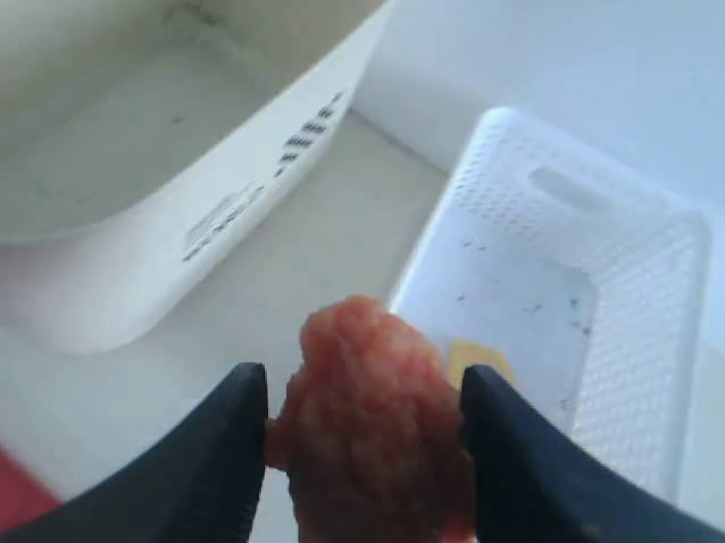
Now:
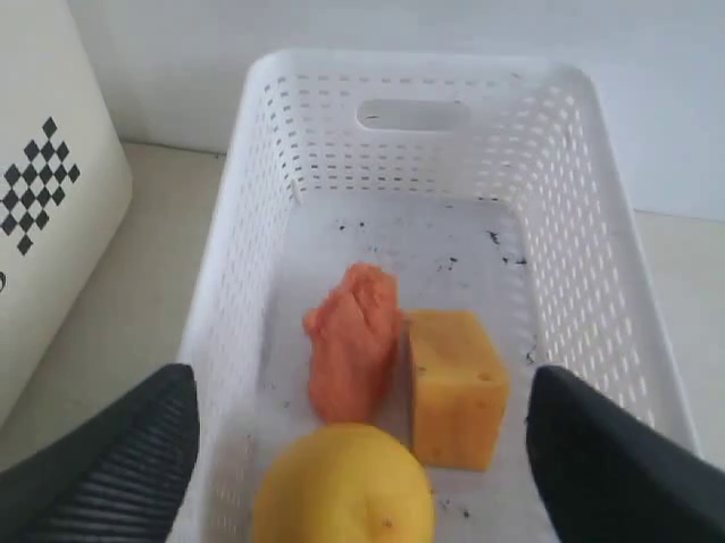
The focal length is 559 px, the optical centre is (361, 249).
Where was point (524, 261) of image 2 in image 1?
[587, 331]
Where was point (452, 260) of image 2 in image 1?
[537, 307]
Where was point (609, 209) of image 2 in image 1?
[684, 334]
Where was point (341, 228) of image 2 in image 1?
[465, 245]
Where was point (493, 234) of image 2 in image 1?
[574, 301]
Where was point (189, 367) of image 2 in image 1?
on the gripper
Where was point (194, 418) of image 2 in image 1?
on the gripper
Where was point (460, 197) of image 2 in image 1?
[562, 261]
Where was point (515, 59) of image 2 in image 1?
[666, 195]
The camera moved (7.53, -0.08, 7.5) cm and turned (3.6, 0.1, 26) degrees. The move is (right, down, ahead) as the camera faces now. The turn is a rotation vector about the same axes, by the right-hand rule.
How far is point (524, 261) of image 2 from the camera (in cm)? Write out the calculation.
Same point in image 1: (587, 331)
Lens distortion: small
Without the rotation = (587, 331) rotated by (-3.6, -0.1, -26) degrees = (608, 258)
Disparity in x = 608 − 524 = 84 px
Pixels from centre = 608 − 361 = 247 px
Depth = (focal length × move right − pixels from centre × move ahead) ÷ disparity = (559 × 7.53 − 247 × 7.5) ÷ 84 = (4209.27 − 1852.5) ÷ 84 = 2356.77 ÷ 84 = 28.1 cm
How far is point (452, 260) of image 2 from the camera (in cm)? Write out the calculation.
Same point in image 1: (537, 307)
Lens distortion: small
Without the rotation = (537, 307) rotated by (-3.6, -0.1, -26) degrees = (552, 258)
Disparity in x = 552 − 452 = 100 px
Pixels from centre = 552 − 361 = 191 px
Depth = (focal length × move right − pixels from centre × move ahead) ÷ disparity = (559 × 7.53 − 191 × 7.5) ÷ 100 = (4209.27 − 1432.5) ÷ 100 = 2776.77 ÷ 100 = 27.8 cm
